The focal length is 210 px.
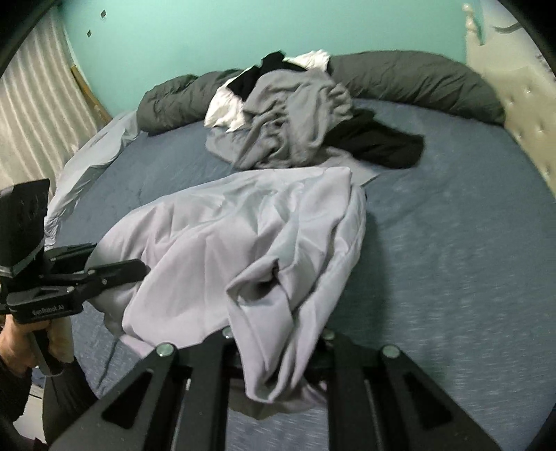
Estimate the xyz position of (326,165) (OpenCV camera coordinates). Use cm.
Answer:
(10.4, -16.1, 43.1)

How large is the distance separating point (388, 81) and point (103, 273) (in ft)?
2.757

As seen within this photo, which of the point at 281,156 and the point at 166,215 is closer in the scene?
the point at 166,215

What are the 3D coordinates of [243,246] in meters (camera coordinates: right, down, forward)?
(-0.019, 0.003, 0.120)

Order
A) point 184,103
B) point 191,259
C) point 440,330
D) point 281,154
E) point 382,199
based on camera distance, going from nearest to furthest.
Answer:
point 191,259, point 440,330, point 382,199, point 281,154, point 184,103

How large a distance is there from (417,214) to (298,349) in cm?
35.8

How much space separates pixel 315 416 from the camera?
0.632 ft

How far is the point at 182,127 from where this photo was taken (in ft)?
2.884

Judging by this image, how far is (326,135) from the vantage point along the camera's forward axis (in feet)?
1.378

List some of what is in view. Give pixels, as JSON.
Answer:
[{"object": "crumpled pale lilac garment", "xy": [223, 221]}]

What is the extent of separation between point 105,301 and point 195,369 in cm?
12.9

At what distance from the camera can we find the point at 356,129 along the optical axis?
401 mm

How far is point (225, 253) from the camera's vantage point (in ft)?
0.399

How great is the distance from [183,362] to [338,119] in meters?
0.514

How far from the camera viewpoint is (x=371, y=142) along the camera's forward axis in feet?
1.311

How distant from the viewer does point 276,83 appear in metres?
0.537

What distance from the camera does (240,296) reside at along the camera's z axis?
0.303 ft

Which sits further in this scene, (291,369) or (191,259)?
(191,259)
